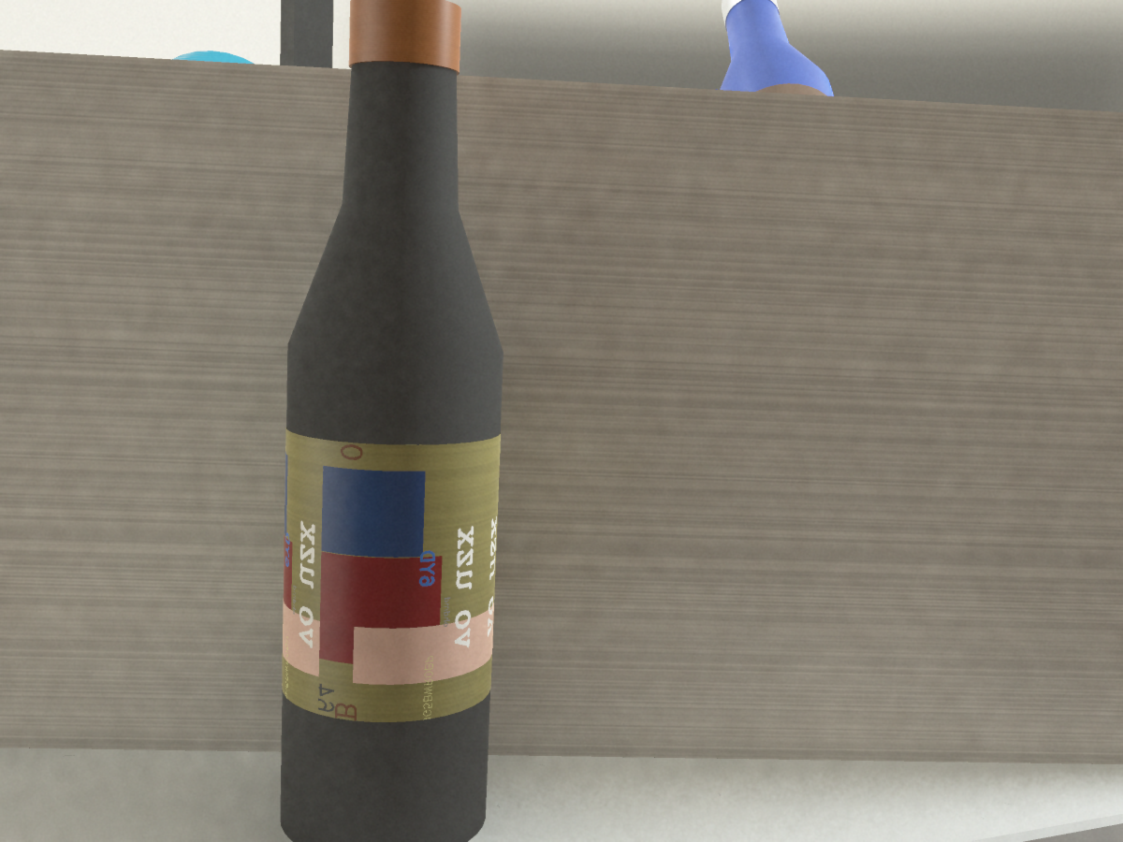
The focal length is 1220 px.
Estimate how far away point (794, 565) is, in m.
0.406
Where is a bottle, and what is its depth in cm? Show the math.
Location: (392, 470)
Edge pixels: (287, 419), (500, 423)
Size in pixels = sqrt((500 - 287)^2 + (423 - 419)^2) = 213 px
Actual size ≈ 5.8 cm
Distance from the camera = focal length * actual size / size in pixels = 1220 * 5.8 / 213 = 33.2 cm
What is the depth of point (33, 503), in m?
0.386
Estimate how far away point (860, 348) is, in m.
0.398
